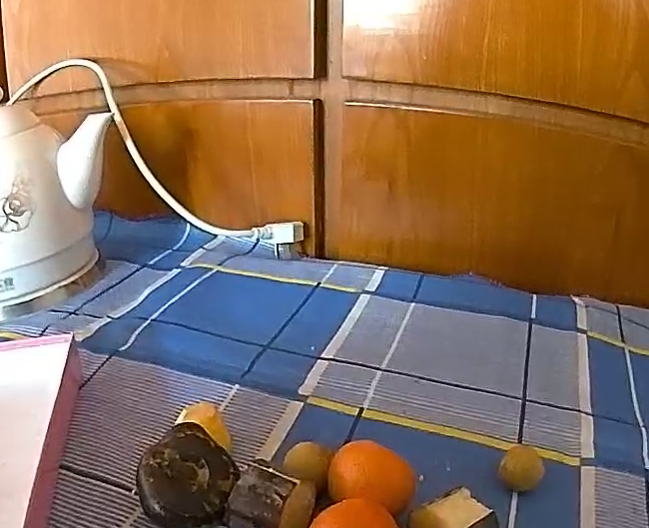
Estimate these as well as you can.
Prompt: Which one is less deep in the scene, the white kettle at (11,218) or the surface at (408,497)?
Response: The surface at (408,497).

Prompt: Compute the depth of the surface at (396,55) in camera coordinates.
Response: 51.4 cm.

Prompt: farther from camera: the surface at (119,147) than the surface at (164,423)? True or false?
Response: True.

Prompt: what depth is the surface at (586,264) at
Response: 52.5 cm.

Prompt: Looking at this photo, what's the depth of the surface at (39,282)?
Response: 47.7 cm.

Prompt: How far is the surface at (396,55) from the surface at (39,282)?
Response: 35.5 cm.

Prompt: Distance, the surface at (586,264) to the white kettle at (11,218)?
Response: 48.9 cm.

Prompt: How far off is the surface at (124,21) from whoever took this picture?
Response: 56.9 cm.

